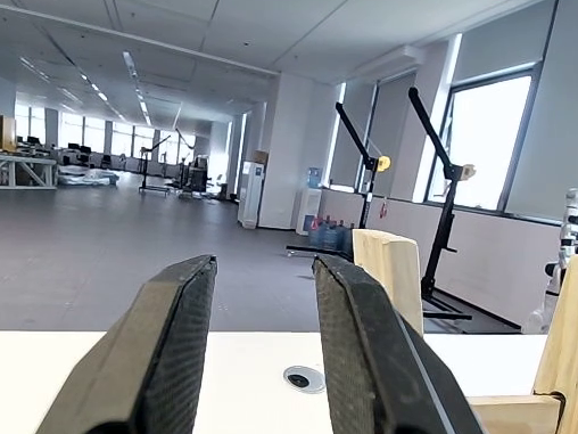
Depth estimate for the spot at (409,302), please. (Unit: centimeters) Number only. -> 16.8
farther from camera: the spot at (147,292) or the spot at (462,357)? -> spot at (462,357)
Which object lies further away from the lens, the spot at (558,382) or the spot at (3,357)? -> spot at (3,357)
Compute the depth of the spot at (298,366) in camera coordinates. (Unit: centimeters) Number only. -> 47.2
What depth would a depth sensor at the camera report for the spot at (364,277)? (Unit: centimeters) Number only. -> 7.8
How much distance lies between the spot at (298,366) and the spot at (147,292), point to point? (Unit: centimeters) Number only. -> 44.8
Tell me the distance between the spot at (409,302) and the spot at (558,382). (Unit: centimeters) Number only. -> 15.1
